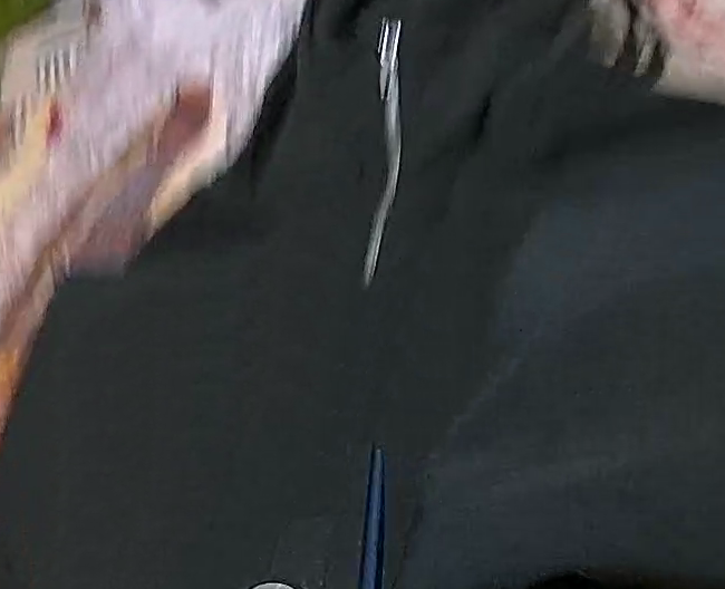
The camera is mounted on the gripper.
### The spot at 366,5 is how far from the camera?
36.3 cm, roughly.

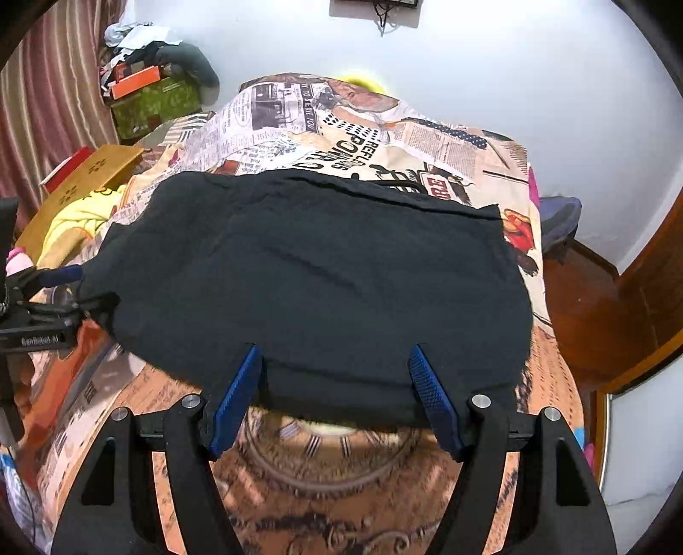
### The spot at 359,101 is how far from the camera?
51.8 cm, roughly.

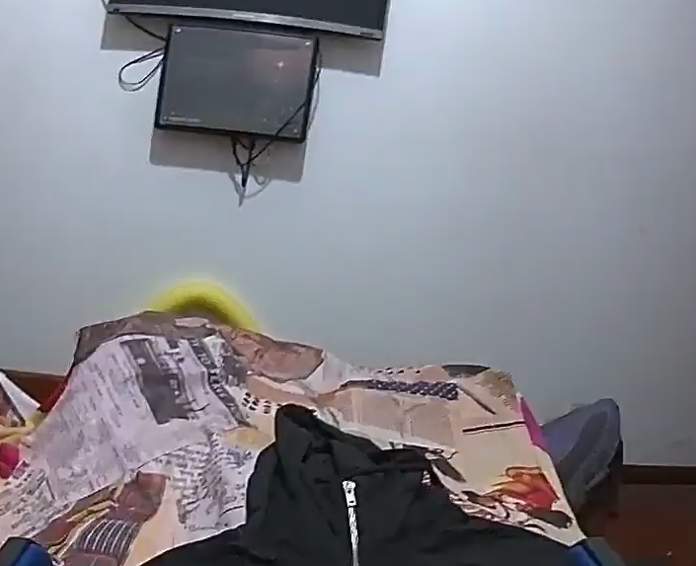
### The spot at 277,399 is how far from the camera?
89.2 cm, roughly.

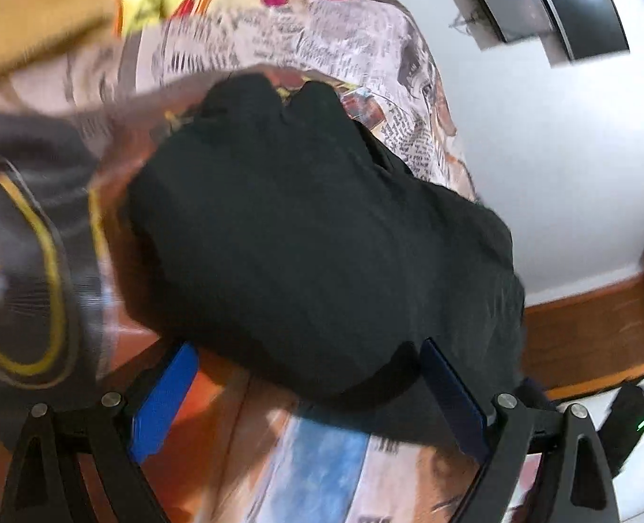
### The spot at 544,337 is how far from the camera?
161.0 cm, roughly.

